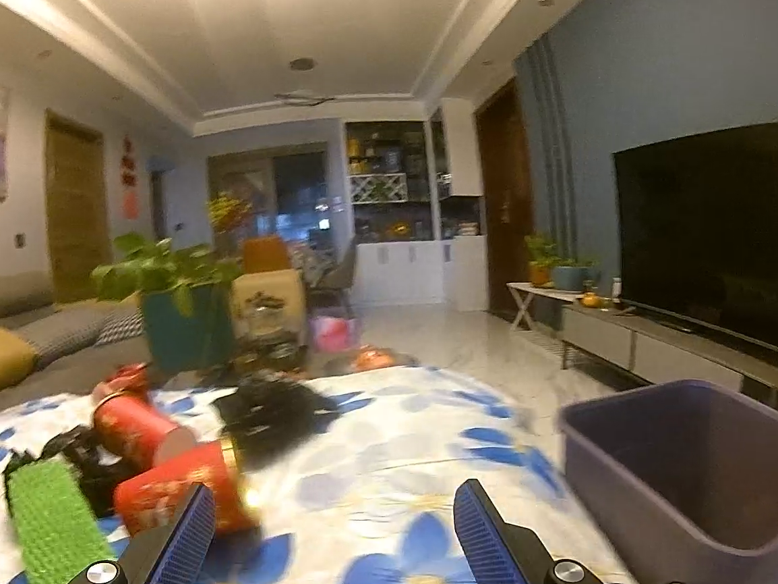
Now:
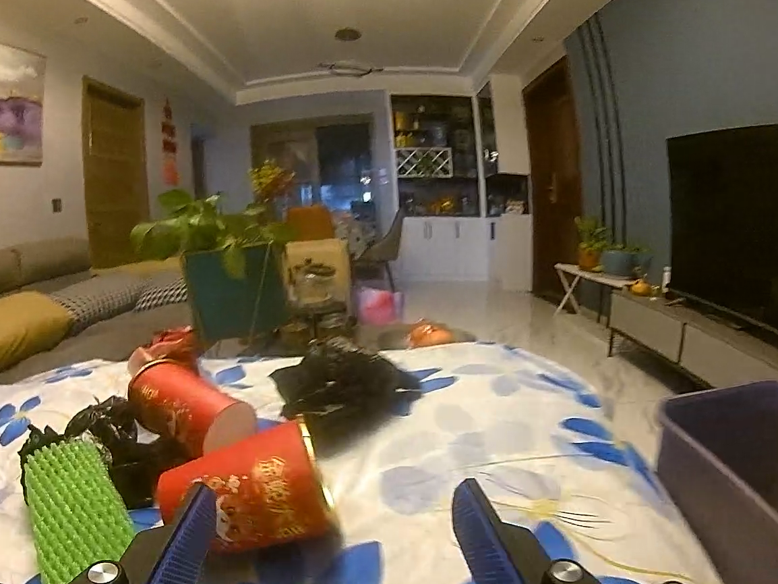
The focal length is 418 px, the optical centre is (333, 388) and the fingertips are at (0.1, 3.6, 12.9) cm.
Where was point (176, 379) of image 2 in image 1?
[132, 409]
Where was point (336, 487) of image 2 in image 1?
[263, 492]
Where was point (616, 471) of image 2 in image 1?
[508, 471]
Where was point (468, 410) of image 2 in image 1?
[378, 426]
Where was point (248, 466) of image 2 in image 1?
[184, 475]
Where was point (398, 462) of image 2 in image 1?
[314, 470]
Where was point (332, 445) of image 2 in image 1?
[261, 459]
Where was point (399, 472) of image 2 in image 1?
[314, 478]
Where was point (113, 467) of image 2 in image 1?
[82, 482]
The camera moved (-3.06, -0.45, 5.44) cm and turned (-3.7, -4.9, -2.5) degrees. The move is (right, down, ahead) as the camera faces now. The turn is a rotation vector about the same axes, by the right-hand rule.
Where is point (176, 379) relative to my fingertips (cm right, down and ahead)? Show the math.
Same point in image 1: (132, 409)
Lens distortion: too large to triangulate
Estimated depth ≈ 28.6 cm
Right of the camera ≈ -11.2 cm
Down from the camera ≈ -0.6 cm
From the fingertips = (right, down, depth) - fingertips = (-11.2, -0.6, 28.6) - (0.1, 3.6, 12.9) = (-11.3, -4.2, 15.7) cm
Between the fingers? no
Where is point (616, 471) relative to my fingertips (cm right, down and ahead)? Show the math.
Same point in image 1: (508, 471)
Lens distortion: too large to triangulate
Estimated depth ≈ 21.1 cm
Right of the camera ≈ 17.5 cm
Down from the camera ≈ 5.1 cm
From the fingertips = (right, down, depth) - fingertips = (17.5, 5.1, 21.1) - (0.1, 3.6, 12.9) = (17.4, 1.5, 8.2) cm
Between the fingers? no
